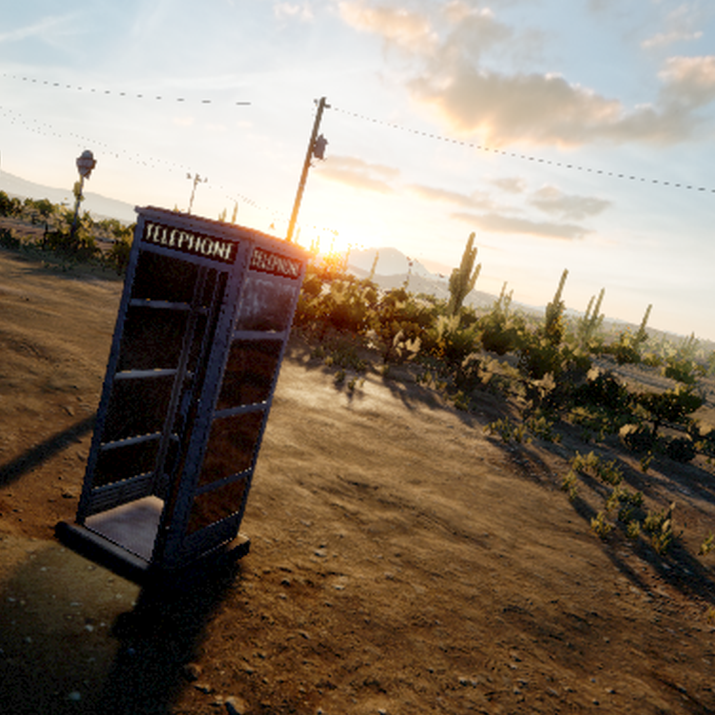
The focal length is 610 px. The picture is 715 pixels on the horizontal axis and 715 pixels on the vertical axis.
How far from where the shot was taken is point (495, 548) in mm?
7329

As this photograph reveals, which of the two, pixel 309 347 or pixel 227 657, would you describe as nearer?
pixel 227 657

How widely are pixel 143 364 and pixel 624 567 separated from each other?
6.52 meters

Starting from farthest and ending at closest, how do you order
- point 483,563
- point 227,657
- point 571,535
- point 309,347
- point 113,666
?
1. point 309,347
2. point 571,535
3. point 483,563
4. point 227,657
5. point 113,666

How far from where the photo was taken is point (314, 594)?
5.04 m

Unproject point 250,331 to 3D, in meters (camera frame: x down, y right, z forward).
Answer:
(-0.18, -0.80, 4.40)

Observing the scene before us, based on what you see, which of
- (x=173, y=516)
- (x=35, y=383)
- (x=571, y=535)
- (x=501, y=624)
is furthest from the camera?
(x=571, y=535)

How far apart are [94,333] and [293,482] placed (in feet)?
24.1

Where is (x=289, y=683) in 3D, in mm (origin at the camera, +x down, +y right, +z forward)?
(2083, -443, 3795)

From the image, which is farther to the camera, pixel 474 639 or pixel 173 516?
pixel 474 639

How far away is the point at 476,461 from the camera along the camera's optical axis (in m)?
11.2

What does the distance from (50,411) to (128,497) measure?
9.57 ft

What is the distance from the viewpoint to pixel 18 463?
5.68 metres

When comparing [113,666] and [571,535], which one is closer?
[113,666]

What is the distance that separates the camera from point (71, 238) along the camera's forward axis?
27.2 meters

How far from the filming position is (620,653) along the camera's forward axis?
226 inches

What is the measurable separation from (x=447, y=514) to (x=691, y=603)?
2785 millimetres

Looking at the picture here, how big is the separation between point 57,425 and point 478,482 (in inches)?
251

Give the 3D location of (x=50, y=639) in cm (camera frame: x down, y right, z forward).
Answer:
(175, -190, 347)

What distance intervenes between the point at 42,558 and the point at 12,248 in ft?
75.3

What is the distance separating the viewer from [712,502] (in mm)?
13426

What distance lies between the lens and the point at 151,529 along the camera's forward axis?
4.85 meters

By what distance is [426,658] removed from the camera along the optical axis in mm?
4602
